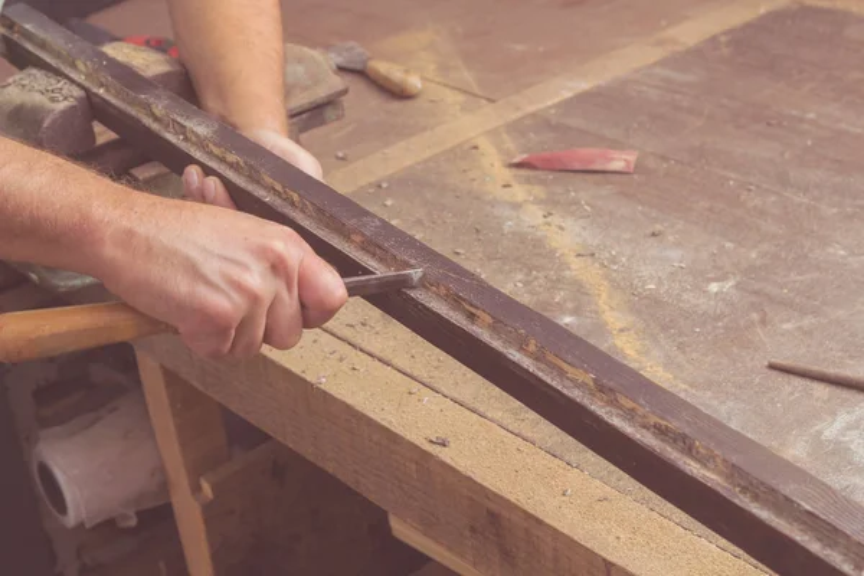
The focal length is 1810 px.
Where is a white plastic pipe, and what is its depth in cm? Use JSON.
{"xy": [101, 465], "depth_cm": 165.7}
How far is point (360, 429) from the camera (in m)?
1.340
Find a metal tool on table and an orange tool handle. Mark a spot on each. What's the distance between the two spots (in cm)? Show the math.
Metal tool on table: at (376, 69), depth: about 181.1 cm
Orange tool handle: at (395, 78), depth: about 178.6 cm
Difference in the image plane: about 2.3 cm
Depth difference = 181.1 - 178.6 = 2.5 cm
Distance = sqrt(difference in the image plane^2 + depth difference^2) = sqrt(2.3^2 + 2.5^2) = 3.4 cm
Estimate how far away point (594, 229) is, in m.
1.502
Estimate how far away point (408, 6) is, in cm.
204.0
